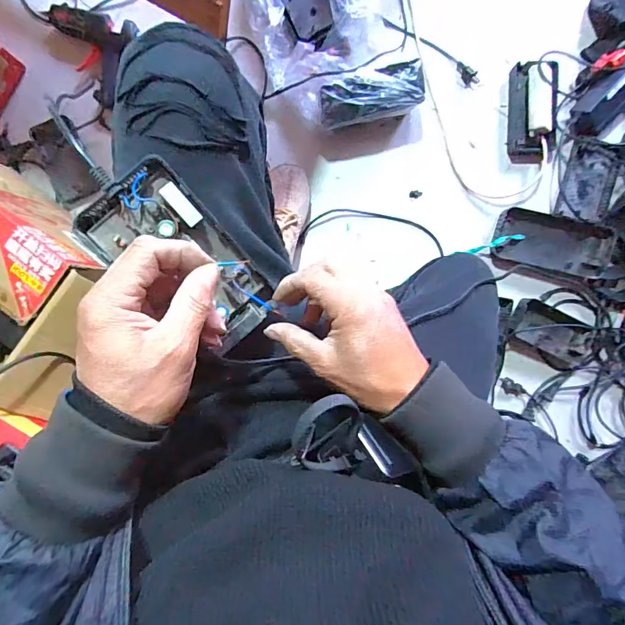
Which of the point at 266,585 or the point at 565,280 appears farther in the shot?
the point at 565,280

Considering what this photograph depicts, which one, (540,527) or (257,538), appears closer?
(257,538)

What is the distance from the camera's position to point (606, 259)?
83.5cm

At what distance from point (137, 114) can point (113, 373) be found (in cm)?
23.4

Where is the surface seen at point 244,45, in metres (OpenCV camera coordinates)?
(-0.127, -0.498, 0.809)

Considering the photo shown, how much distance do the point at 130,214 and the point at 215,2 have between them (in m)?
0.553

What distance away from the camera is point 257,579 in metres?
0.236

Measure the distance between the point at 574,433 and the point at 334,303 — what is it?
813 millimetres

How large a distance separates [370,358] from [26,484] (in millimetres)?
227

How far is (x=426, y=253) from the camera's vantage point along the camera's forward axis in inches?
33.52

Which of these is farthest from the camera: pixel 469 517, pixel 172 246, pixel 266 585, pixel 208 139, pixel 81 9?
pixel 81 9

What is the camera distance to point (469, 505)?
31.2 centimetres

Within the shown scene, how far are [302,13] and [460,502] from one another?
0.849 metres

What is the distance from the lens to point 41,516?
245 millimetres

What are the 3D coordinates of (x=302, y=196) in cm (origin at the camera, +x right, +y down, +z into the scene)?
(-1.9, -21.8, 81.2)

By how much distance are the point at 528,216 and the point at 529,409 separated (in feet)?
1.274

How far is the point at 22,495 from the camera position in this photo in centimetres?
24.8

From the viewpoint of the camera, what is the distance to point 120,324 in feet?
0.830

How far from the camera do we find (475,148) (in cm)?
84.0

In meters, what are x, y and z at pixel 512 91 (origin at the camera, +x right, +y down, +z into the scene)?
(0.374, -0.414, 0.811)

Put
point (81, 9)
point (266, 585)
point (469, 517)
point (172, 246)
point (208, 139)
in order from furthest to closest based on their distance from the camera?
point (81, 9)
point (208, 139)
point (469, 517)
point (172, 246)
point (266, 585)

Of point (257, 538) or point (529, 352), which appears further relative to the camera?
point (529, 352)

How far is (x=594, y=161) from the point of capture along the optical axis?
830mm
